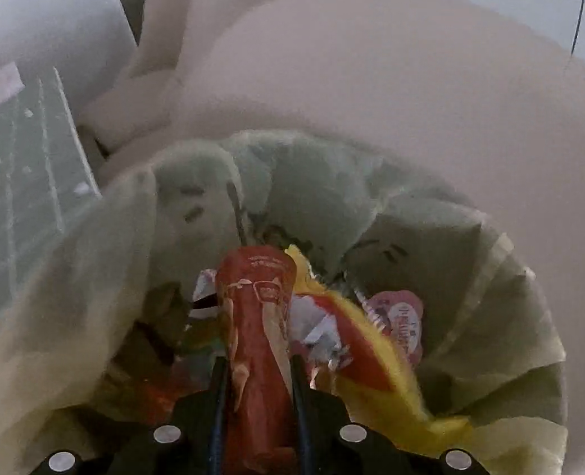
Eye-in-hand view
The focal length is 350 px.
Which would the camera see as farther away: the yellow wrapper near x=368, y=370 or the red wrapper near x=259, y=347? Probably the yellow wrapper.
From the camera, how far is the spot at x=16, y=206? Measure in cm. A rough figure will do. That's 23 centimeters.
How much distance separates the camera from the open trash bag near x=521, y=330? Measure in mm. It's roughly 123 millimeters from the lens.
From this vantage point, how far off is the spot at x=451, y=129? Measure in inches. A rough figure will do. 6 inches, roughly.
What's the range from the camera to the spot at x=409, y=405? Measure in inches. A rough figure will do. 5 inches from the camera.
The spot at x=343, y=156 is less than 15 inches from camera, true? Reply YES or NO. YES
